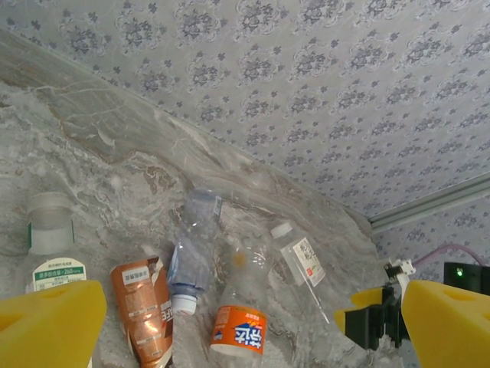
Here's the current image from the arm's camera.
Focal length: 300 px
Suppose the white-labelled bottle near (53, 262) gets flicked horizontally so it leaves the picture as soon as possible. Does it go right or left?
left
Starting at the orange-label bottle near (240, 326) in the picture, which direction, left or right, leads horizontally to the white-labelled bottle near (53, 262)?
left
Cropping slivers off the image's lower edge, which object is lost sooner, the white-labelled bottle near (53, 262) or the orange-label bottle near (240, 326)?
the orange-label bottle
